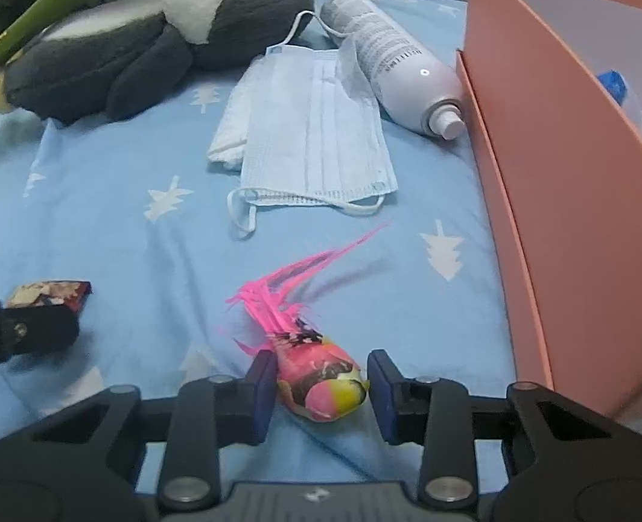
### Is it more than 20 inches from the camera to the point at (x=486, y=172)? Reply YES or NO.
NO

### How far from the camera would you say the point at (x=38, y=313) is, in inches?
5.9 inches

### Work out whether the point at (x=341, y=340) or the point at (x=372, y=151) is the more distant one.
the point at (x=372, y=151)

